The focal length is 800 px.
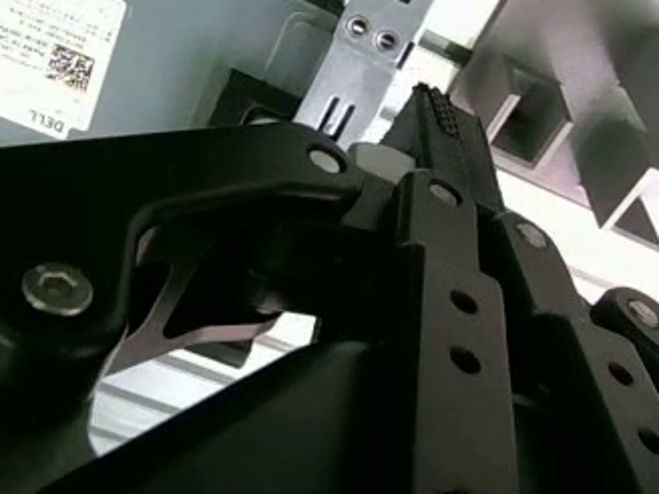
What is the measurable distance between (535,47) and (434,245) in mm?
258

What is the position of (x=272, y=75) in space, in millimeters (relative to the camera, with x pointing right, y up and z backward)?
(-14, 41, -189)

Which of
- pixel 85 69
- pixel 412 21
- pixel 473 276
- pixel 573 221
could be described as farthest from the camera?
pixel 573 221

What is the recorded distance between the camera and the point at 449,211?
120 millimetres

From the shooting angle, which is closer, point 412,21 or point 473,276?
point 473,276

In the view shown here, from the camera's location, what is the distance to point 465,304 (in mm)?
99

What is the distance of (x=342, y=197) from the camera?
0.388ft

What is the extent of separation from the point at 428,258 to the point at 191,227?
1.20 inches

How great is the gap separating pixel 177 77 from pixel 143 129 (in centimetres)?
1.8

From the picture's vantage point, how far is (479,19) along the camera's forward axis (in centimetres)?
33.8

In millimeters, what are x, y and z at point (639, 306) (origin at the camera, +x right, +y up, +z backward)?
(48, -9, -121)

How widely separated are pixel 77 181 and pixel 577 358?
0.207 ft

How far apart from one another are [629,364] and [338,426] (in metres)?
0.041

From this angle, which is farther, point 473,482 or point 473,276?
point 473,276

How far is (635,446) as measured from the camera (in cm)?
8.3

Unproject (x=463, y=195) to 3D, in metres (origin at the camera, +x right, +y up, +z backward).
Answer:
(0.022, 0.008, -0.127)

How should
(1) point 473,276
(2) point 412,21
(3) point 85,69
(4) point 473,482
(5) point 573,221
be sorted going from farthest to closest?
(5) point 573,221, (3) point 85,69, (2) point 412,21, (1) point 473,276, (4) point 473,482

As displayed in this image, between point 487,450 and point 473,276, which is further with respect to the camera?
point 473,276

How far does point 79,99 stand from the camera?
0.198m

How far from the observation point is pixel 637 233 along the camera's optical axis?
0.349m

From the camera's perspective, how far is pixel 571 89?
34.9 cm

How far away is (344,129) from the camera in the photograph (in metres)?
0.183
